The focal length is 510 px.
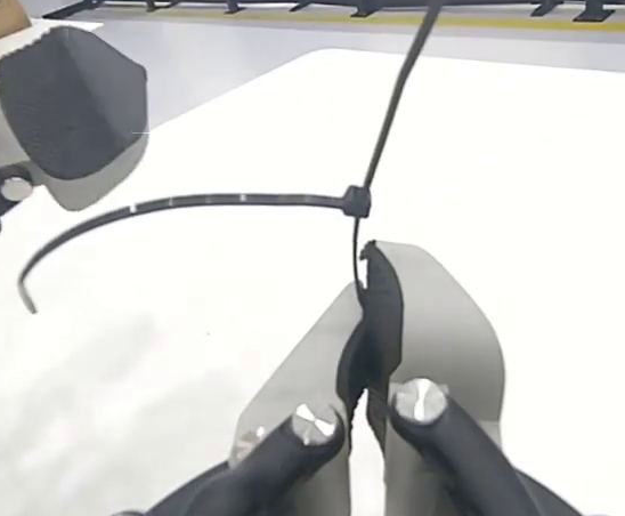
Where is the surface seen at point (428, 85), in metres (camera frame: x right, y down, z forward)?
(0.113, -0.162, 0.472)

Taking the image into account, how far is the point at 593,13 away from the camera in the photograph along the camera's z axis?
209.3 cm

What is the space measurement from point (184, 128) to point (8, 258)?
0.20 meters

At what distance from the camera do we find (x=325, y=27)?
2.87 meters

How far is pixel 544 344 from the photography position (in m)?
0.23

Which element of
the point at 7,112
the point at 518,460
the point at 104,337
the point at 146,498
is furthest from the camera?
the point at 104,337

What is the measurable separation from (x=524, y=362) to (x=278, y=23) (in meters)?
3.27

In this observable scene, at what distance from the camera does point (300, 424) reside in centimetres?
8.1

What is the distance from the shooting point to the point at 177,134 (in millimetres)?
545

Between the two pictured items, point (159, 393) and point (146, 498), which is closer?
point (146, 498)

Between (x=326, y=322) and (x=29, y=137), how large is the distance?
0.347ft

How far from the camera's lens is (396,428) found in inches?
3.14

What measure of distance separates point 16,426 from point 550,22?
250.8 centimetres

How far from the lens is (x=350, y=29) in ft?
8.98

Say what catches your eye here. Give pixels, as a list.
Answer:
- zip tie (358, 202)

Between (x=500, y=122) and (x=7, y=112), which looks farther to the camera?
(x=500, y=122)

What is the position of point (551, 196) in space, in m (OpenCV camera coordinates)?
(0.154, -0.039, 0.303)

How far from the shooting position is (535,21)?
220.2 cm
